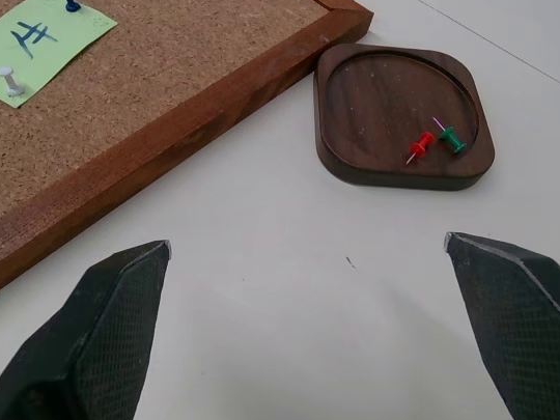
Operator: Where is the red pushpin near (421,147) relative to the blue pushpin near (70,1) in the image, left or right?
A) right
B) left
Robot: A) right
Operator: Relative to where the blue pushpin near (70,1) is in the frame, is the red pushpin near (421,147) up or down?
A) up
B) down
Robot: B) down
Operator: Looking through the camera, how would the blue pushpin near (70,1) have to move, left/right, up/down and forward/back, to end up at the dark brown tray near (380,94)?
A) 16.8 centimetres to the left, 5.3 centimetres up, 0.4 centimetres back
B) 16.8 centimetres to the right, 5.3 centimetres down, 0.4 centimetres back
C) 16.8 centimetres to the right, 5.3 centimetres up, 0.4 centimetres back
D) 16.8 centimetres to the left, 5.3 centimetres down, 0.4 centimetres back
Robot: B) 16.8 centimetres to the right, 5.3 centimetres down, 0.4 centimetres back
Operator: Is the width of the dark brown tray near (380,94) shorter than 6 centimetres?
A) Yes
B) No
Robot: B) No
